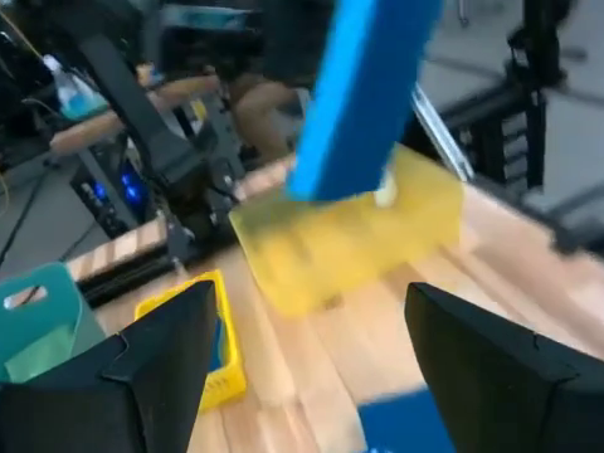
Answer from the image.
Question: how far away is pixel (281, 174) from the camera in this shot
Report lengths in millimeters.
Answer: From where the picture was taken, pixel (281, 174) is about 770 millimeters away.

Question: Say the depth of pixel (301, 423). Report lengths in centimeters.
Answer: Pixel (301, 423) lies at roughly 37.0 centimeters from the camera.

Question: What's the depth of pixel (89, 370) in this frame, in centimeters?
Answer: Looking through the camera, pixel (89, 370) is about 5.8 centimeters away.

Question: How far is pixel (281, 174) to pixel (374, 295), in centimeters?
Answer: In the real scene, pixel (281, 174) and pixel (374, 295) are separated by 37.3 centimeters, point to point.

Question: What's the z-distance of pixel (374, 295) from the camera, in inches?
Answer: The distance from the camera to pixel (374, 295) is 18.3 inches.

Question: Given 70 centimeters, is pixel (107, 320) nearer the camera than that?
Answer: yes

